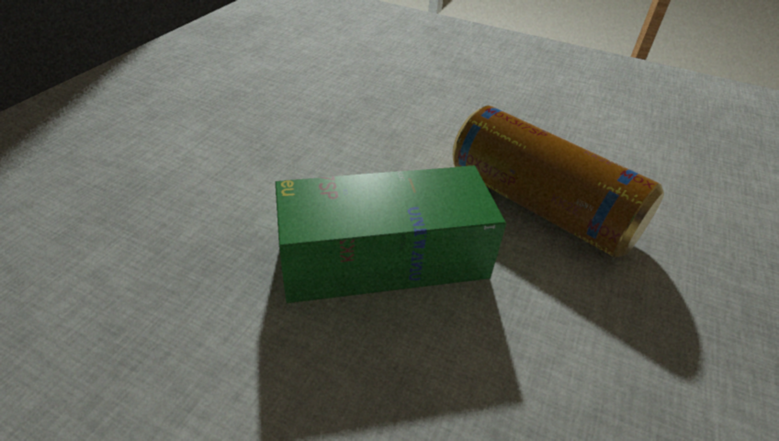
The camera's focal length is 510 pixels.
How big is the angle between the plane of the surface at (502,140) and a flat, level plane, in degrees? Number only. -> 37
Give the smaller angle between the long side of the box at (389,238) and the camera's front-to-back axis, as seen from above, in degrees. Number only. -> 76
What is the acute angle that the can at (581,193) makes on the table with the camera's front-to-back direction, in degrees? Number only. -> 50
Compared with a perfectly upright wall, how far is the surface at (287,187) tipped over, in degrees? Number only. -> 90
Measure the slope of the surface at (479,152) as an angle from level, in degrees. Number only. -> 69
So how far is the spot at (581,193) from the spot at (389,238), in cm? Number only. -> 12.9
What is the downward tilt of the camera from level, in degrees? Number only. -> 42
